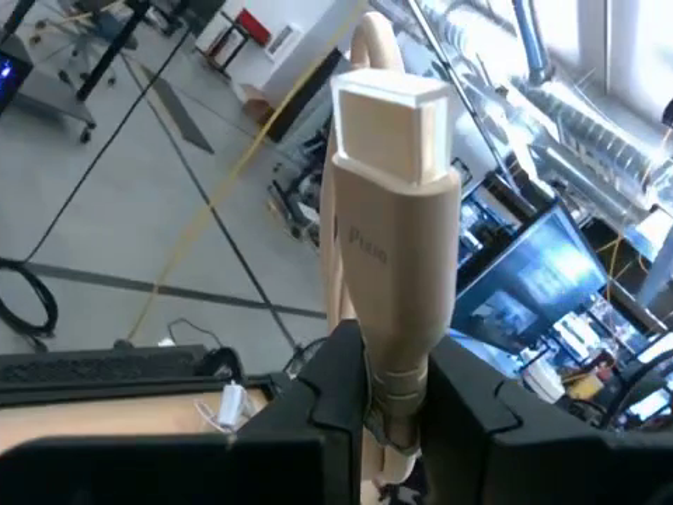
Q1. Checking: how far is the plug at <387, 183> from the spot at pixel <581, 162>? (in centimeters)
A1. 478.2

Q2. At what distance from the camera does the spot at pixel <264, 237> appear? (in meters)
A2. 3.801

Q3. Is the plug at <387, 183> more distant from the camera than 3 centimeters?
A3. yes

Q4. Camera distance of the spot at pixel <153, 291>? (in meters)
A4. 2.284

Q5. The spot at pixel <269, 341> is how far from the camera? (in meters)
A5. 2.733

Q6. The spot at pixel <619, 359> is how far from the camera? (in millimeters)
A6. 3571

